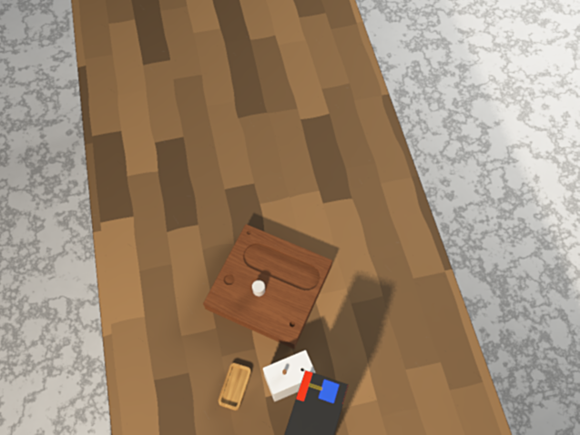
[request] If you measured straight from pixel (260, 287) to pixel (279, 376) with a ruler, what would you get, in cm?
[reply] 15.3 cm
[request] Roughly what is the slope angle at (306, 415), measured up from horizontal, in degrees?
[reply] 0°
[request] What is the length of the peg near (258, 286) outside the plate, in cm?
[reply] 2.0 cm
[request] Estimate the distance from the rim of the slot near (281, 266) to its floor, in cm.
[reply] 0.5 cm
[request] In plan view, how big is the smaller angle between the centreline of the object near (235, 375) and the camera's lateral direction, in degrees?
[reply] 73°
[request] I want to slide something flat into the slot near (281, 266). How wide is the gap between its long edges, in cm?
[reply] 4.8 cm
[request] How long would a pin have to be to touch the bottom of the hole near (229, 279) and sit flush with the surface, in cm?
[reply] 0.3 cm
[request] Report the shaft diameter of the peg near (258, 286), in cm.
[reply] 2.0 cm
